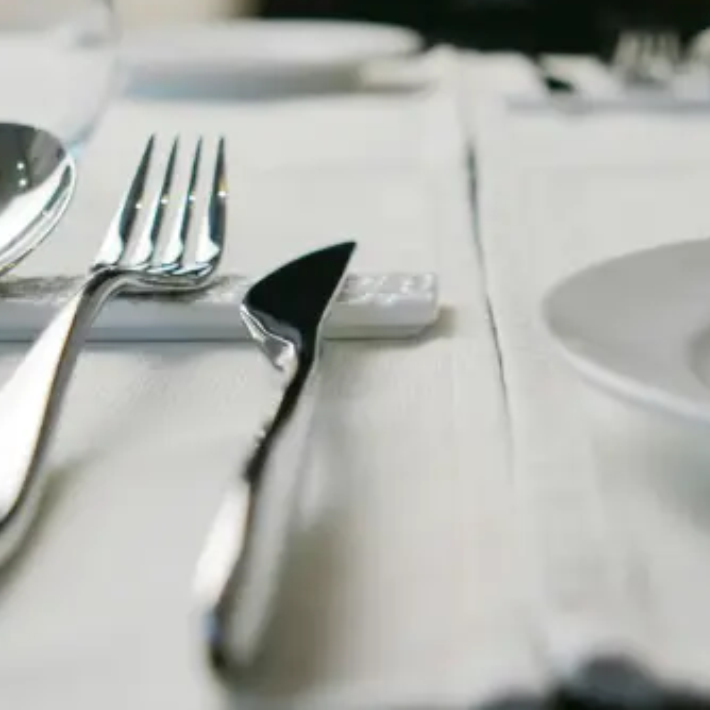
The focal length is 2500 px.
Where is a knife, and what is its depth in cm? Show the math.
Pixel: (266, 464)
Endpoints: (220, 672), (317, 251)
Size in pixels = √((317 − 220)² + (672 − 251)²) = 432 px
True size ≈ 8.1 cm
Depth = focal length × true size / size in pixels = 2500 × 8.1 / 432 = 46.9 cm
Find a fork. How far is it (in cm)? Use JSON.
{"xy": [28, 404], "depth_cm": 50.0}
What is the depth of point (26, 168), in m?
0.66
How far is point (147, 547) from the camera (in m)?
0.47
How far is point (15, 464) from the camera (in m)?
0.47
